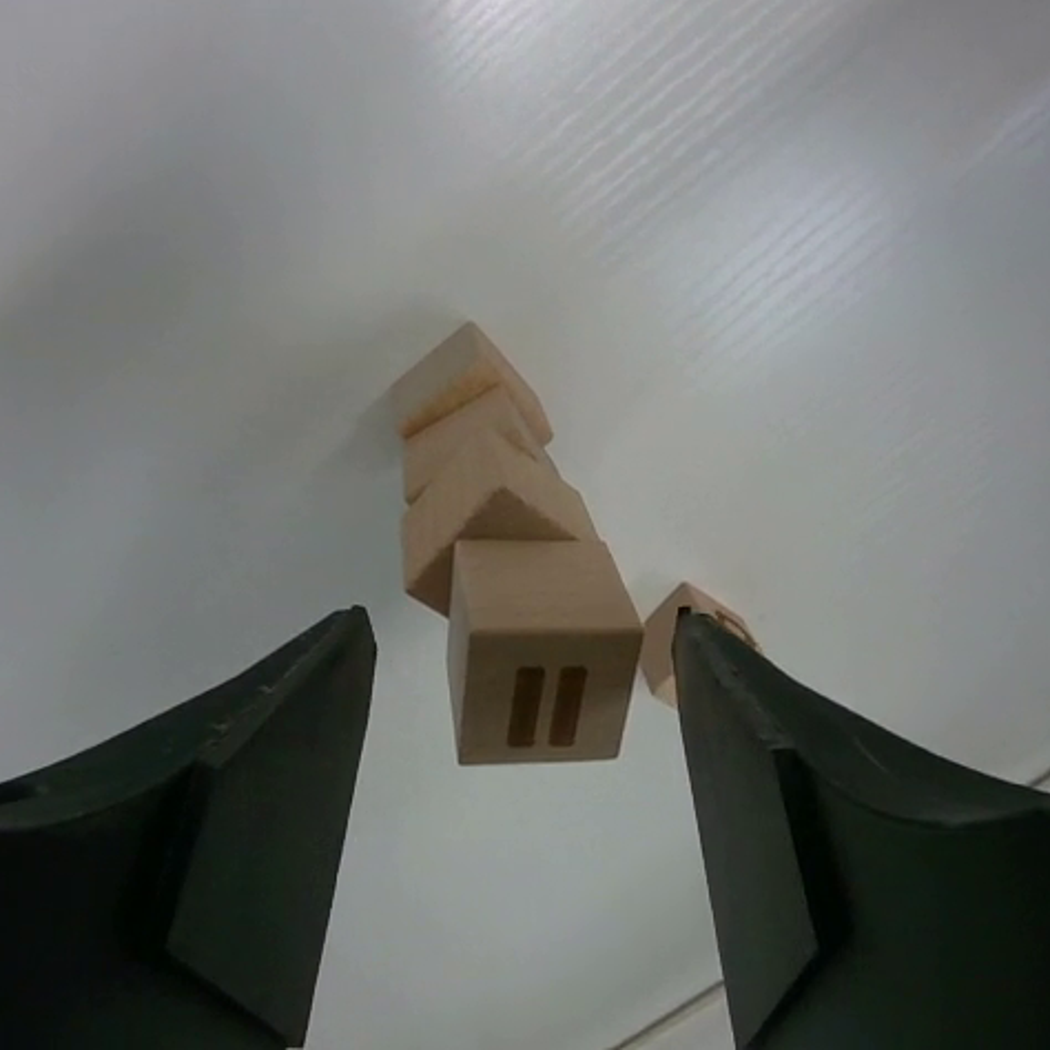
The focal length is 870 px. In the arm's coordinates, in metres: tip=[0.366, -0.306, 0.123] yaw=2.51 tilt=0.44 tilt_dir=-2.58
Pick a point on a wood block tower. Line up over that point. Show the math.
Wood block tower: at (508, 557)
Where the gripper would land: (518, 627)
Gap right in the image ≈ 0.000 m
Gap up in the image ≈ 0.006 m
Image right, in the arm's axes = (cos(yaw), sin(yaw)) = (cos(2.51), sin(2.51)) = (-0.807, 0.590)
Image up, in the arm's axes = (-sin(yaw), cos(yaw)) = (-0.590, -0.807)
Move = gap right × image right + gap up × image up = 0.000 × (-0.807, 0.590) + 0.006 × (-0.590, -0.807) = (-0.004, -0.005) m
New position = tip + move = (0.366, -0.306) + (-0.004, -0.005) = (0.362, -0.311) m
Distance to move = √((-0.004)² + (-0.005)²) = 0.006 m
Lined up already (within 0.02 m)? 0.006 < 0.02, so yes
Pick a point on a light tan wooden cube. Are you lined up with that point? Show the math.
Light tan wooden cube: at (654, 672)
Where the gripper would land: (518, 627)
Gap right in the image ≈ 0.058 m
Gap up in the image ≈ -0.090 m
Image right, in the arm's axes = (cos(yaw), sin(yaw)) = (cos(2.51), sin(2.51)) = (-0.807, 0.590)
Image up, in the arm's axes = (-sin(yaw), cos(yaw)) = (-0.590, -0.807)
Move = gap right × image right + gap up × image up = 0.058 × (-0.807, 0.590) + (-0.090) × (-0.590, -0.807) = (0.006, 0.107) m
New position = tip + move = (0.366, -0.306) + (0.006, 0.107) = (0.372, -0.199) m
Distance to move = √(0.006² + 0.107²) = 0.107 m
Lined up (within 0.02 m)? 0.107 ≥ 0.02, so no
